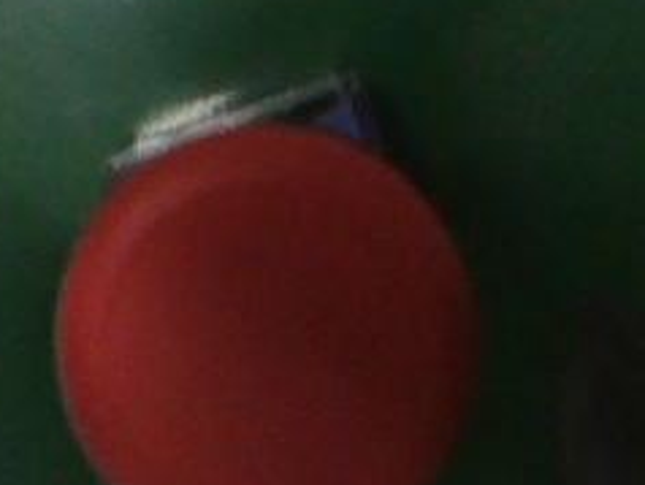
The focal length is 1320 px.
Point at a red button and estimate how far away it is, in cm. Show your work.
Pixel: (269, 326)
Endpoints: (63, 390), (470, 300)
Span in pixels = √((470 − 63)² + (390 − 300)²) = 417 px
Actual span ≈ 4.2 cm
Distance from the camera = focal length × actual span ÷ span in pixels = 1320 × 4.2 ÷ 417 = 13.3 cm
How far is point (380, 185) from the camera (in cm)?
13.5
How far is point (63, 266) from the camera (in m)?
0.198
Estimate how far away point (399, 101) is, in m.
0.190
